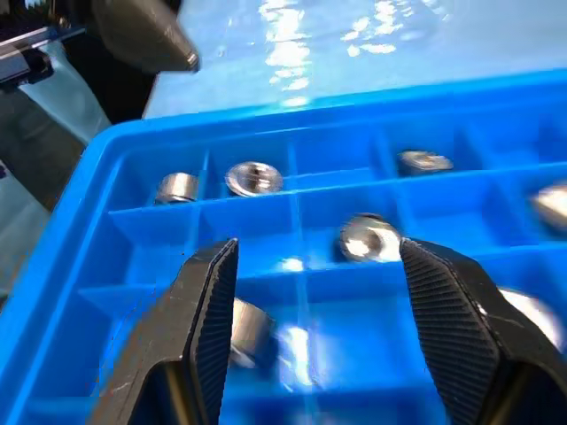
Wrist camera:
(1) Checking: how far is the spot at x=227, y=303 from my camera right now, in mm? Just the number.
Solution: 83
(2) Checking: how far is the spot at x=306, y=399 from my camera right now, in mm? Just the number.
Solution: 131
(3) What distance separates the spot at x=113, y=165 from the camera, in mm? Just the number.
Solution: 214
